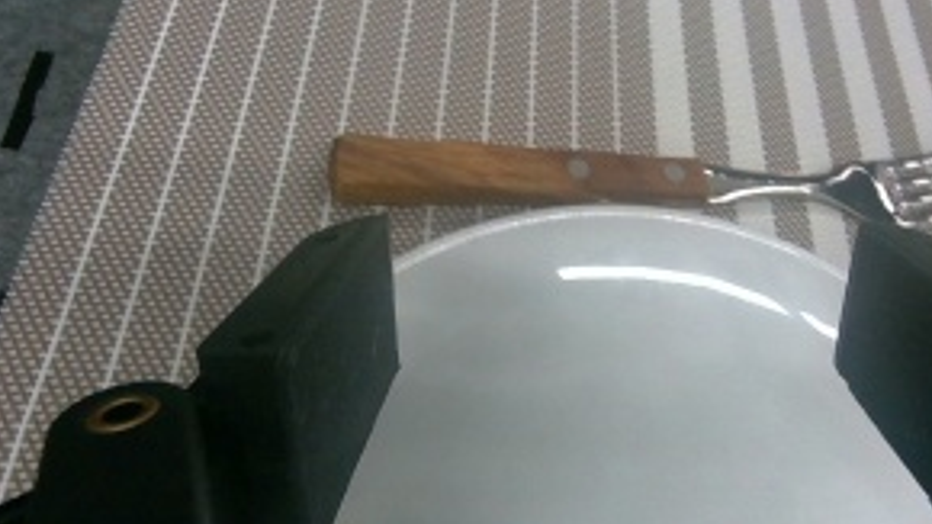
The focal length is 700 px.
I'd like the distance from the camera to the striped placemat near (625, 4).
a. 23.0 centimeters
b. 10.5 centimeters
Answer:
a
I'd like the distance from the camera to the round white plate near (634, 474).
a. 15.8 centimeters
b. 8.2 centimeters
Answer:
a
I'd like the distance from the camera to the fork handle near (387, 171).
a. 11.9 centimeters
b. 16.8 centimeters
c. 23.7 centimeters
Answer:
b
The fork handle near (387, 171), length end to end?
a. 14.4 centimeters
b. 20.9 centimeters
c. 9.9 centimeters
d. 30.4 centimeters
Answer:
c
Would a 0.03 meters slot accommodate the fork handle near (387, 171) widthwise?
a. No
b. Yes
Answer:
b
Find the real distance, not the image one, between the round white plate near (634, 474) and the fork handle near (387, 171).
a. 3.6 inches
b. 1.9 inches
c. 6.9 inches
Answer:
a
